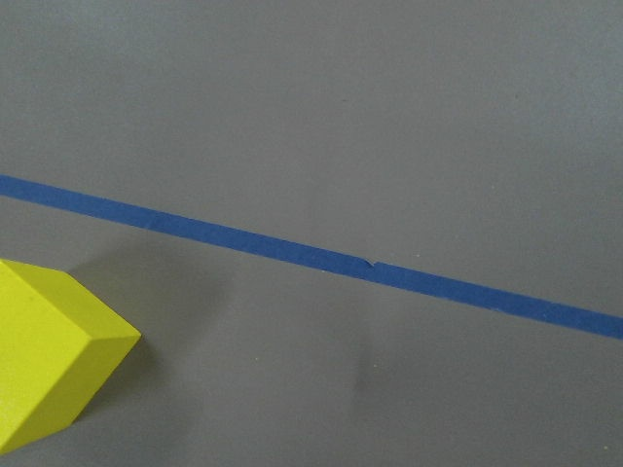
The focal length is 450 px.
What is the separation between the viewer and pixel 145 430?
202 millimetres

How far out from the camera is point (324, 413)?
8.00 inches

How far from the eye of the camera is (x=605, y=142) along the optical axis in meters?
0.224

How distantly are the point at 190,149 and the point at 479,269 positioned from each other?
15.3 centimetres

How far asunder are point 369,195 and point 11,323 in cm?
15.7

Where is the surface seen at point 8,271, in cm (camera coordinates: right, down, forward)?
(-11.2, 1.3, 16.6)

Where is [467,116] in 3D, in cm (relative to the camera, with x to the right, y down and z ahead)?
(7.9, -6.0, 22.8)

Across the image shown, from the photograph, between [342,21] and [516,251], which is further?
[342,21]

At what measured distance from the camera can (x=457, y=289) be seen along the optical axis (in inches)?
8.35

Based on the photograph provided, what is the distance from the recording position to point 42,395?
15.6cm

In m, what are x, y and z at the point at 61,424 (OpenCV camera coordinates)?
(-0.106, 0.081, 0.192)

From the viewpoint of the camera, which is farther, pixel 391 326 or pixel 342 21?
pixel 342 21

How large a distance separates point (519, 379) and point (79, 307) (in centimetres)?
19.2

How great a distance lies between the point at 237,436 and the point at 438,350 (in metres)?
0.099

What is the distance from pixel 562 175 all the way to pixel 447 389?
118 millimetres

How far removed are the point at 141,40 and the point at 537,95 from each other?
0.679 feet

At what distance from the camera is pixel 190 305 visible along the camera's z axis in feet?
0.697

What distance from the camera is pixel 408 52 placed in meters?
0.234

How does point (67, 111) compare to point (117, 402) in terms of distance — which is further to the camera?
point (67, 111)

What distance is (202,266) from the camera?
21.5cm

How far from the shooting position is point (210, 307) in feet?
0.695
